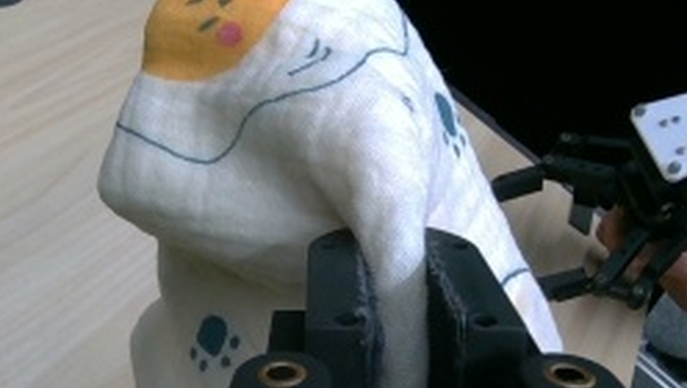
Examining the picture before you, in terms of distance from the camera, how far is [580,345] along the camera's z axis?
0.435m

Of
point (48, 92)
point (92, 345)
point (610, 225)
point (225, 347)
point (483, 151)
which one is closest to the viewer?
point (225, 347)

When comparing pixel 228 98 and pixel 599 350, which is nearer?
pixel 228 98

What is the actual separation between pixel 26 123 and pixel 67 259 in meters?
0.094

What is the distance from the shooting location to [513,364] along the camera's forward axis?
0.245 ft

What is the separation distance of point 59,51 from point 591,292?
0.376 meters

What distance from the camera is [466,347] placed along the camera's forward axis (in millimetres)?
75

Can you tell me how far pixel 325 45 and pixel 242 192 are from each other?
3.1 cm

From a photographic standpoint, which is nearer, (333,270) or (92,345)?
(333,270)

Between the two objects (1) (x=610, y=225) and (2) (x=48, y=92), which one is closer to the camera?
(2) (x=48, y=92)

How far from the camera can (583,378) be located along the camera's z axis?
70 millimetres

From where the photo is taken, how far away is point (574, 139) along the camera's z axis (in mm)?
441

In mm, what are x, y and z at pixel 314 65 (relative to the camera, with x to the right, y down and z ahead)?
(-5, -23, 108)

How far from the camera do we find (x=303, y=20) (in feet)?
0.379

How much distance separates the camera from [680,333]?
4.790 ft

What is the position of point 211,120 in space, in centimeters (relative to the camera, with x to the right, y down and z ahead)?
(-2.5, -1.4, 11.5)

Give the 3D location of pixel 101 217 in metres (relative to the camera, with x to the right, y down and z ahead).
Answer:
(-0.134, 0.013, 0.328)

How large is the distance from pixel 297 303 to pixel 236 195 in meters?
0.026

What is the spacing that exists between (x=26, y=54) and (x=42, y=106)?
0.045 metres

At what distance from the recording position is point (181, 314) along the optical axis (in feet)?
0.503

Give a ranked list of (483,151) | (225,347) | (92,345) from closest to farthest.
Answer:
(225,347) < (92,345) < (483,151)

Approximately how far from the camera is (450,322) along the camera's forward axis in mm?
79

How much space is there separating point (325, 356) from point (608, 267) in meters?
0.350
